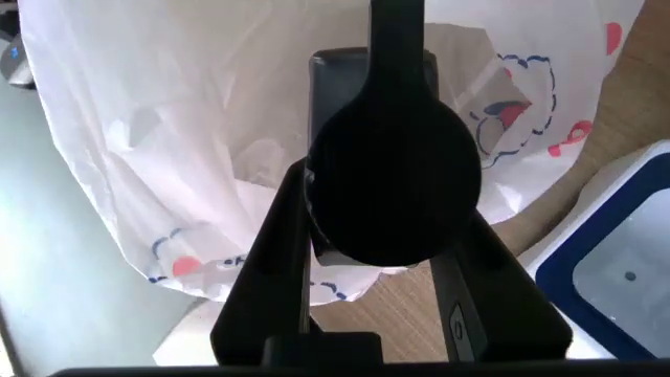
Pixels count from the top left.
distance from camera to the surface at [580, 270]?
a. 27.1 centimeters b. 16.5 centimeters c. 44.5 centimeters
b

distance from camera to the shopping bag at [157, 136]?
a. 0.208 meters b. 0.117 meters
a

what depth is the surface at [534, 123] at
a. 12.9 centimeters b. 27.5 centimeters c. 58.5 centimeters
a

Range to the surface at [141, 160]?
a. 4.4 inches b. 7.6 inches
b

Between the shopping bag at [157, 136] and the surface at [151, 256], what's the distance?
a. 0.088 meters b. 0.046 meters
a

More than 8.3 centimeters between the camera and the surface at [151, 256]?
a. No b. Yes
b

